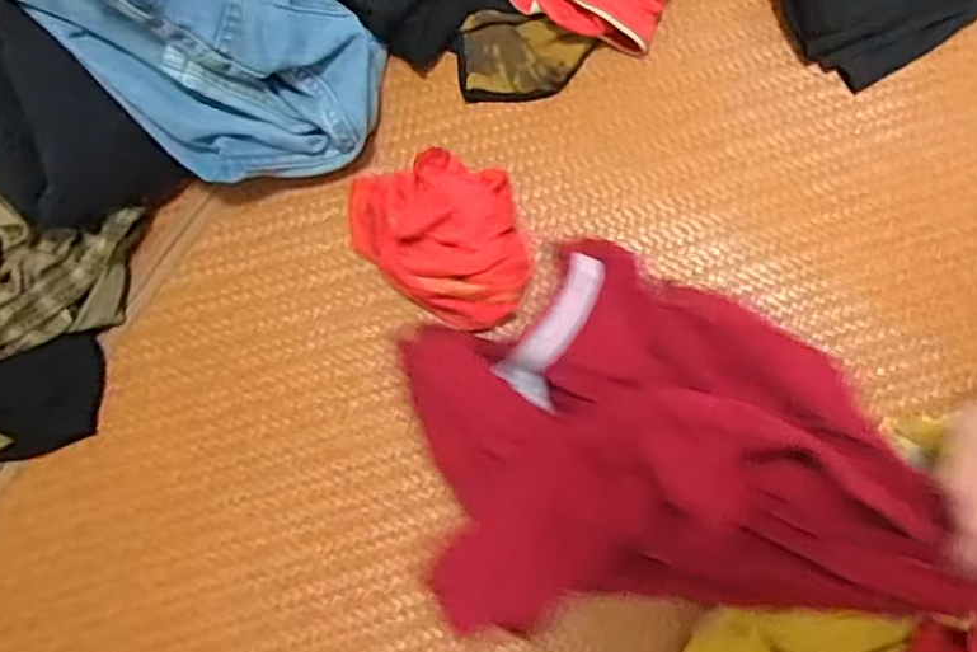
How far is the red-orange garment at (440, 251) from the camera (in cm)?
58.1
